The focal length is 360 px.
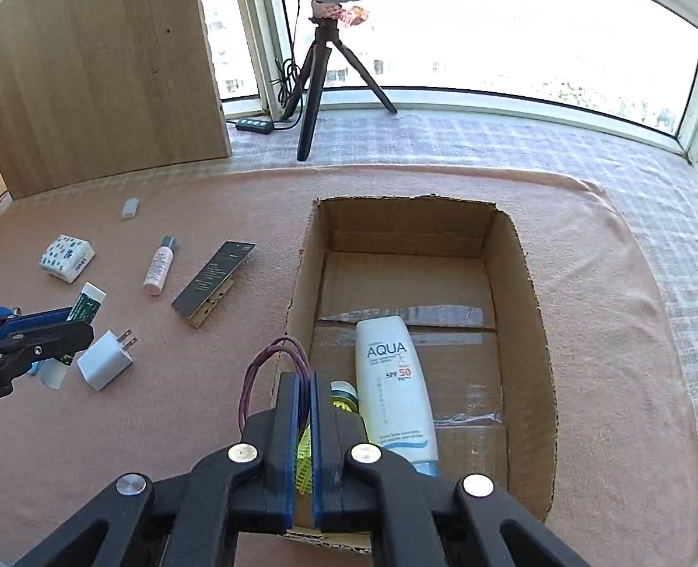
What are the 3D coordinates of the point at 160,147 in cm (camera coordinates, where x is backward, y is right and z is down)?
(-46.3, -28.0, -21.0)

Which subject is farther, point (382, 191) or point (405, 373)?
point (382, 191)

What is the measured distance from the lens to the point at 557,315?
0.968 feet

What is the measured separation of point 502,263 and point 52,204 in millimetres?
685

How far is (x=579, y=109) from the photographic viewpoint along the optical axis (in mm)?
532

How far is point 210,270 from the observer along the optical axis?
33.8 cm

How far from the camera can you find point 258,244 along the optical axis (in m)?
0.363

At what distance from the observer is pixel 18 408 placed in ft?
0.797

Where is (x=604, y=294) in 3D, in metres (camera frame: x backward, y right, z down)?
(-0.304, 0.266, 0.010)

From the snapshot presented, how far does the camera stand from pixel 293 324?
23.7 centimetres

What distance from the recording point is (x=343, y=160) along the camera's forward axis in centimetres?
45.2

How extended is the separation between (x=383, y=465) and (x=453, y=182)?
393 mm

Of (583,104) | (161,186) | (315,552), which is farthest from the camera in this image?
(583,104)

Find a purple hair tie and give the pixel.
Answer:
(270, 362)

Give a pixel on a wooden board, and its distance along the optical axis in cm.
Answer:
(91, 54), 34.7 cm

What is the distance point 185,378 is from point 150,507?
0.789 ft

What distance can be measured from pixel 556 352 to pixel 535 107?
476mm

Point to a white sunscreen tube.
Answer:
(395, 385)

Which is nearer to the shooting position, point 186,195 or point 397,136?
point 186,195

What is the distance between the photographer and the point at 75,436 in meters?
0.234

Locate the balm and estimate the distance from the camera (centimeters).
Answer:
[87, 305], 17.2 centimeters
